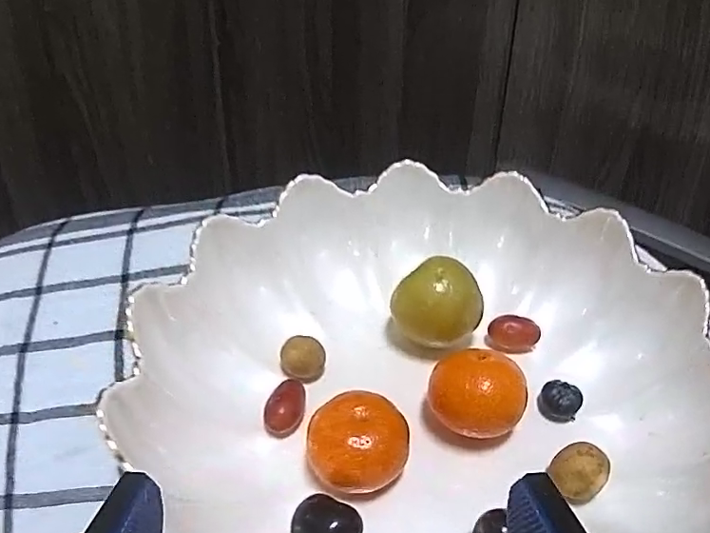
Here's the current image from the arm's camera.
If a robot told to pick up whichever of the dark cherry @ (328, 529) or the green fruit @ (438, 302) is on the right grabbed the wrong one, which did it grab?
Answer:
the dark cherry
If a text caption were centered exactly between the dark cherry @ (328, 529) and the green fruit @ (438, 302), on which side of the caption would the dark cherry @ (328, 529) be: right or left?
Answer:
left
